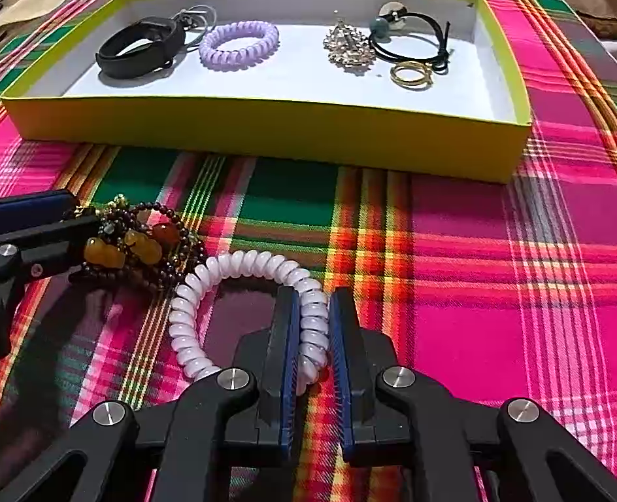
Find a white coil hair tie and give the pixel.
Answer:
(248, 316)

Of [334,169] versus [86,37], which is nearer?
[334,169]

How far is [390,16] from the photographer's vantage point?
227 mm

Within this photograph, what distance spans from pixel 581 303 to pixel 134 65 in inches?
10.39

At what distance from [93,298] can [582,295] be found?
185mm

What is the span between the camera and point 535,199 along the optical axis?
15.2cm

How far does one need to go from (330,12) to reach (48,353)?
0.26 metres

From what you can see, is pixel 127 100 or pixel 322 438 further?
pixel 127 100

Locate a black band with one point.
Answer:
[140, 46]

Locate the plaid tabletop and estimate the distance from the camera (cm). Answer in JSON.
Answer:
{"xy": [542, 284], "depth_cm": 13.1}

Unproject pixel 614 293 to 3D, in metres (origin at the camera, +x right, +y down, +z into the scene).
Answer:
(0.119, 0.021, 0.124)

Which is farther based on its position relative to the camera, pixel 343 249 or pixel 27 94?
pixel 27 94

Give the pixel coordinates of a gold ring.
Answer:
(412, 74)

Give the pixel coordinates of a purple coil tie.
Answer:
[239,44]

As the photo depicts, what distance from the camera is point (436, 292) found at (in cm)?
13.3

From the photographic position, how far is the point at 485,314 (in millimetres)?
127

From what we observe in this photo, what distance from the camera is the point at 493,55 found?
186 millimetres

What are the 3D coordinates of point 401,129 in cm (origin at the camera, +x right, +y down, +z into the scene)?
(3.5, -4.5, 14.5)

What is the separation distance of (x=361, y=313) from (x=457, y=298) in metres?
0.03

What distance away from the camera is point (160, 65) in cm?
21.9

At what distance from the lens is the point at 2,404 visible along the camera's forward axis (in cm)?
11.2

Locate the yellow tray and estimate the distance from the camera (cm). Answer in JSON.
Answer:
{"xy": [274, 131], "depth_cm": 15.9}

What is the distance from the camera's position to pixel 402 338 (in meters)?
0.13
